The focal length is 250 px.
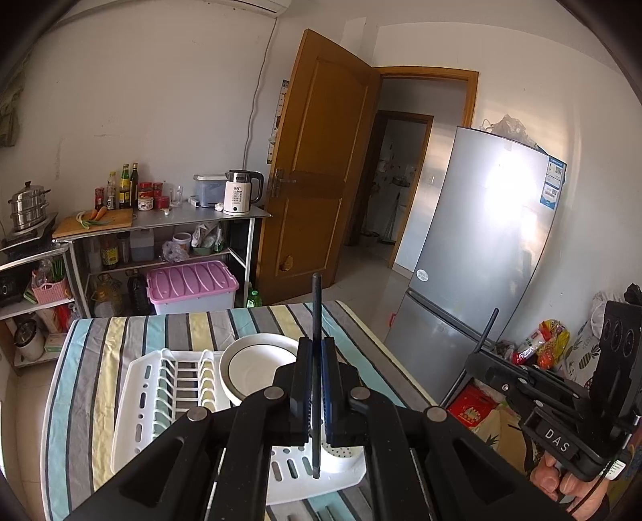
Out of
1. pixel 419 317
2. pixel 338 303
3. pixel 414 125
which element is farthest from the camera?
pixel 414 125

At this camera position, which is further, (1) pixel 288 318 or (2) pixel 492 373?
(1) pixel 288 318

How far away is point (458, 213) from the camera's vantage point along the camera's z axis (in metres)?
0.838

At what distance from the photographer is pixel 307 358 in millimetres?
101

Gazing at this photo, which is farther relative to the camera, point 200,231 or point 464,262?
point 200,231

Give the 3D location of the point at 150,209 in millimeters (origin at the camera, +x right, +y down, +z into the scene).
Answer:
(-945, -400, 1118)

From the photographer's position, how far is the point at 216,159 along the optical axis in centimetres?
137.9

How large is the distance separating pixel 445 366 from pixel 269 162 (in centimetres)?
171.7

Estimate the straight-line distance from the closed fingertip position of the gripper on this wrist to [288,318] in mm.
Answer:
475

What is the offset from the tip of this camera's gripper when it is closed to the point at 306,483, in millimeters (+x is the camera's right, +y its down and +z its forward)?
(-15, 243, 122)

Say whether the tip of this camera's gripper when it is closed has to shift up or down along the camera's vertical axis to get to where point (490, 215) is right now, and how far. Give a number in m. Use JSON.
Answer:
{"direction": "up", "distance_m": 0.278}

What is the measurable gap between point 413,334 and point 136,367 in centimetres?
107.9

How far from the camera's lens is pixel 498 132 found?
2.295ft

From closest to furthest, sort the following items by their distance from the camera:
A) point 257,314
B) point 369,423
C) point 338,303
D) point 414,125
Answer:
1. point 369,423
2. point 257,314
3. point 338,303
4. point 414,125

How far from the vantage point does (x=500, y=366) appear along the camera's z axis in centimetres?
13.3

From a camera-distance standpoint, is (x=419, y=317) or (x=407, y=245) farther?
(x=407, y=245)

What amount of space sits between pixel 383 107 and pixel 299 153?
7.081 feet

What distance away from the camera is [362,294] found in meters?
2.300

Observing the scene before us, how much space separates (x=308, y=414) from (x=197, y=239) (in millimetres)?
1563

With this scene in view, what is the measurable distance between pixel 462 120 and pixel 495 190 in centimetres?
82.2

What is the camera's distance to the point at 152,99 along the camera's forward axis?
0.892 m

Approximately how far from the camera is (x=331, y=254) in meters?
2.066

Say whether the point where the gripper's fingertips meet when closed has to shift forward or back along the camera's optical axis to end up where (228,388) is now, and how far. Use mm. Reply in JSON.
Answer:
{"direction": "forward", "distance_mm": 171}

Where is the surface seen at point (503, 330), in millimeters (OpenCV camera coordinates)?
(726, 194, 752)

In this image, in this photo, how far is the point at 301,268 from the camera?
75.09 inches

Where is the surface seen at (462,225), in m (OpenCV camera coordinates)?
(0.565, -0.218, 0.832)

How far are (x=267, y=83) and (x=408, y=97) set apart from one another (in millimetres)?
1974
